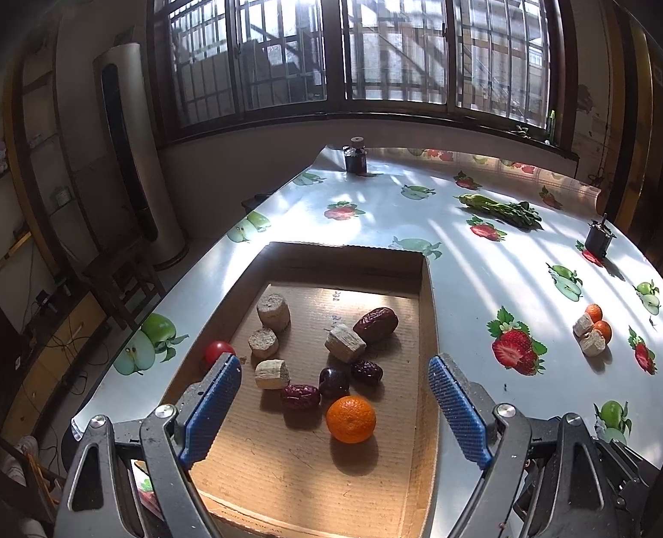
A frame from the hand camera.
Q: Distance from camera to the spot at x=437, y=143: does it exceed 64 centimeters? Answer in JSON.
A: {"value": true}
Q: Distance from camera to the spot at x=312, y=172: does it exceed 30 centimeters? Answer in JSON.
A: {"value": true}
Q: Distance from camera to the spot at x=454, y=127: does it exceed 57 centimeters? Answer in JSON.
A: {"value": true}
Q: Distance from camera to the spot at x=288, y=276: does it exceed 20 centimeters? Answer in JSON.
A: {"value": true}
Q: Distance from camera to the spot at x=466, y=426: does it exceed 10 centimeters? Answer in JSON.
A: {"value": false}
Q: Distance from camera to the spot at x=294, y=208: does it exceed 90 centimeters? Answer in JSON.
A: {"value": false}
